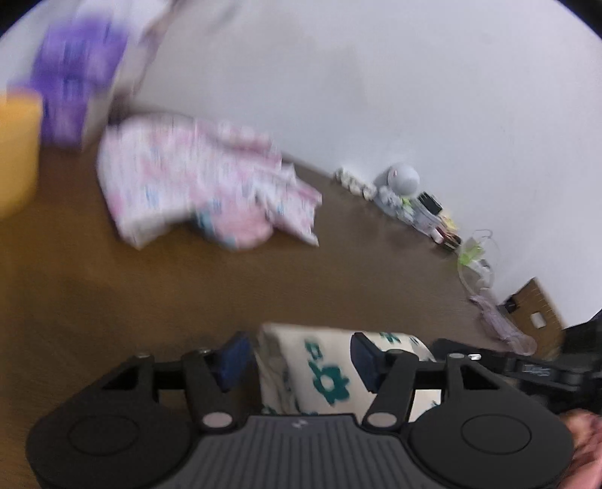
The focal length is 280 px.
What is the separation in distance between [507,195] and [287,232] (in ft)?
3.366

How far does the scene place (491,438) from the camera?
4.2 centimetres

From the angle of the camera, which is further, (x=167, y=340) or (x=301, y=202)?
(x=301, y=202)

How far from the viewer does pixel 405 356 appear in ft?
0.333

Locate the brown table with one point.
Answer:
(113,301)

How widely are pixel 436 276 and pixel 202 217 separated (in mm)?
520

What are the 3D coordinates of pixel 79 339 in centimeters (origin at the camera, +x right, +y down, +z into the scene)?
(-13.8, 4.2, 13.0)

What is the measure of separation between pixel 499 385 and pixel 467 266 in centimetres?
94.9

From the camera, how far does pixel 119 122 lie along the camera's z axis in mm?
315

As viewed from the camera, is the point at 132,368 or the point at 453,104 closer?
the point at 132,368

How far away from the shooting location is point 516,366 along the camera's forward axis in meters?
0.158

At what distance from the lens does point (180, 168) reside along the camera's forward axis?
0.257 meters

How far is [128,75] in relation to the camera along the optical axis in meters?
0.223

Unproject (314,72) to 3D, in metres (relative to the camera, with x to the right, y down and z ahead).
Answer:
(0.027, -0.397, 0.450)

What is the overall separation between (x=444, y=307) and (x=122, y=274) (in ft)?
1.678

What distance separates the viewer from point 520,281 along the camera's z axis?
1170 millimetres

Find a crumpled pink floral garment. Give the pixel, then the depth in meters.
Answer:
(196, 188), 0.238 meters

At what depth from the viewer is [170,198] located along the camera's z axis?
0.678 ft

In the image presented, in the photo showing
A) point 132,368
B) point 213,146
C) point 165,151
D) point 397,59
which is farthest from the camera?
point 397,59
